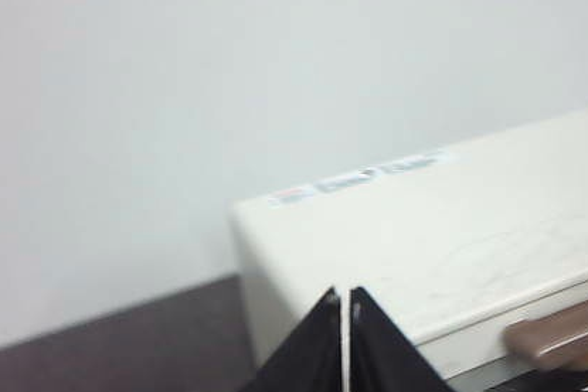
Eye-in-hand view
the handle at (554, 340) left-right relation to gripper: right
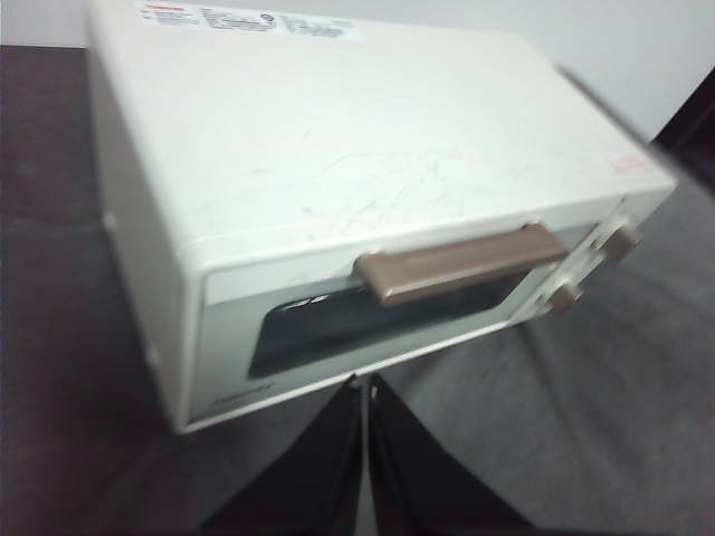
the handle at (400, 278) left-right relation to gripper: right
